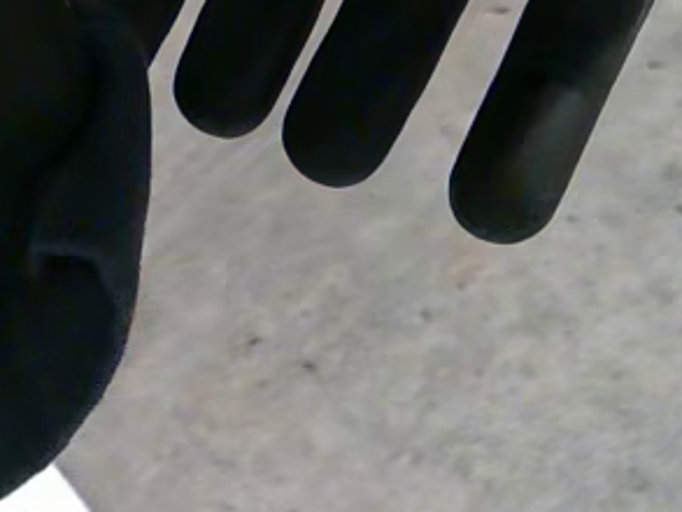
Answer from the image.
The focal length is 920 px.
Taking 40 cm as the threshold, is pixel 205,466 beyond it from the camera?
yes
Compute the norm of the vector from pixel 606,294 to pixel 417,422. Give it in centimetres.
13.3
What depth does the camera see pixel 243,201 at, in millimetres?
600
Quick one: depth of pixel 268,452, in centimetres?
57.7
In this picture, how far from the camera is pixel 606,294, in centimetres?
55.9
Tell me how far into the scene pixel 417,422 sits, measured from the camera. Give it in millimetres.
566
